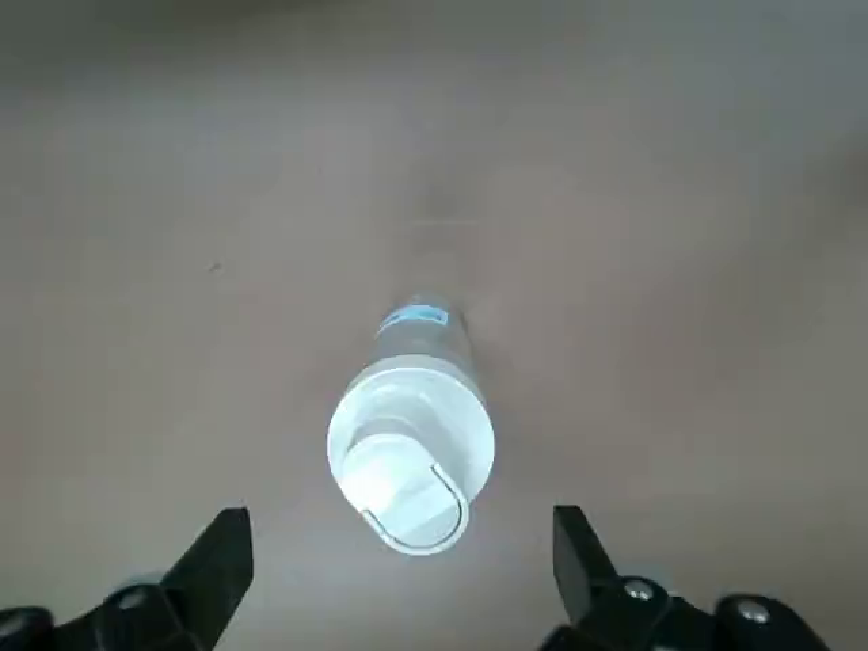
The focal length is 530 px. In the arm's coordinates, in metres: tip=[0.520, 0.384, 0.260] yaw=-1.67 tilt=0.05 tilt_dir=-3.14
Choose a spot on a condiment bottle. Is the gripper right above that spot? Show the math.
Condiment bottle: pixel (411, 448)
Going straight down, the gripper lands at: (407, 511)
Gap right in the picture ≈ 0.002 m
Gap up in the picture ≈ 0.020 m
Picture right, in the arm's axes = (cos(yaw), sin(yaw)) = (cos(-1.67), sin(-1.67)) = (-0.099, -0.995)
Picture up, in the arm's axes = (-sin(yaw), cos(yaw)) = (0.995, -0.099)
Move = gap right × picture right + gap up × picture up = 0.002 × (-0.099, -0.995) + 0.020 × (0.995, -0.099) = (0.020, -0.004) m
Goal = tip + move = (0.520, 0.384) + (0.020, -0.004) = (0.540, 0.380) m
Distance to move = √(0.020² + (-0.004)²) = 0.02040 m
Lined up (within 0.02 m)? 0.02040 ≥ 0.02, so no
